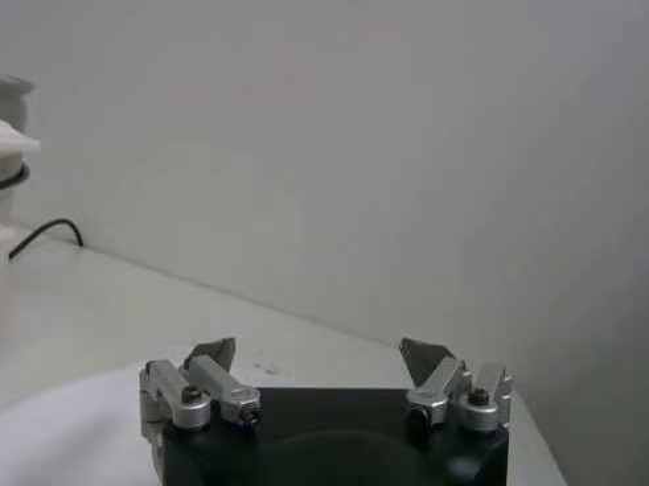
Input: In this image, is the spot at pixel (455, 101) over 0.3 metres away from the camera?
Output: yes
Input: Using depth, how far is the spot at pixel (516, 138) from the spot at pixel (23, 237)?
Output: approximately 0.658 metres
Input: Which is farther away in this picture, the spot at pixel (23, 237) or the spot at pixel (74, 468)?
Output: the spot at pixel (23, 237)
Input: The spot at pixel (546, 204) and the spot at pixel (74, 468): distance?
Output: approximately 0.514 metres
